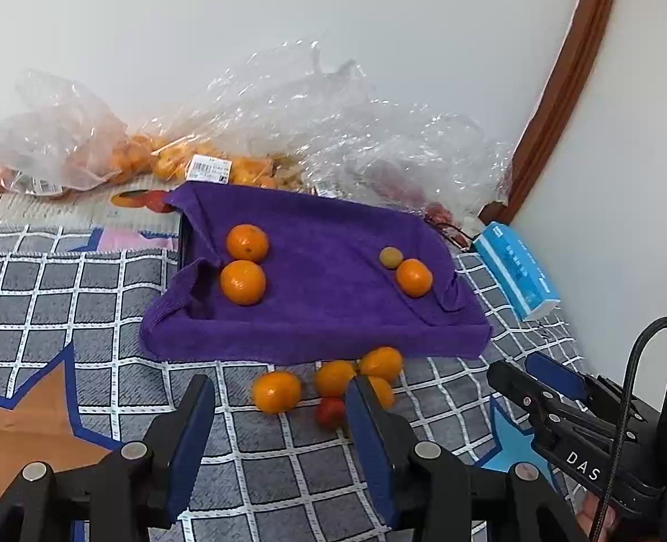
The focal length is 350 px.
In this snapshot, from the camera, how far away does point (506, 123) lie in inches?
24.79

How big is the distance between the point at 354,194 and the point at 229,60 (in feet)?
0.85

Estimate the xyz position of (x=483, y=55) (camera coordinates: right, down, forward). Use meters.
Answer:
(0.291, -0.394, 0.509)

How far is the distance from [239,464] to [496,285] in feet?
1.43

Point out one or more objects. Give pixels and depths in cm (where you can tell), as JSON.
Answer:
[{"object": "small greenish fruit", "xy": [390, 257], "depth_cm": 41.6}, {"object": "small red fruit", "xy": [329, 412], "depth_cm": 24.1}, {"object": "blue tissue pack", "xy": [518, 271], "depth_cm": 47.5}, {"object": "purple towel", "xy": [313, 322]}]

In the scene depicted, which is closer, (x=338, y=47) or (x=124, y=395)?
(x=124, y=395)

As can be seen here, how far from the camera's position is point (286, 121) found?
438mm

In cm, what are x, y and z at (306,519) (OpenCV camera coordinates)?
(-1.2, 16.1, 18.6)

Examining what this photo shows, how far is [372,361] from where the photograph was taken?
286 mm

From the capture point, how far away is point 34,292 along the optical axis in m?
0.22

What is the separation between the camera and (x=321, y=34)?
16.62 inches

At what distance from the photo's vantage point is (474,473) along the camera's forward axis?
0.07m

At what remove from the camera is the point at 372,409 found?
0.09 m

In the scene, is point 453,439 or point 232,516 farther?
point 453,439

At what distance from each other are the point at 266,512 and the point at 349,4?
0.59m

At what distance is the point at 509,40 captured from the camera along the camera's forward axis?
494 millimetres

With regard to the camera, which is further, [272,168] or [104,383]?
[272,168]

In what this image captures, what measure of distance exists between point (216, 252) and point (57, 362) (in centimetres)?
18.6
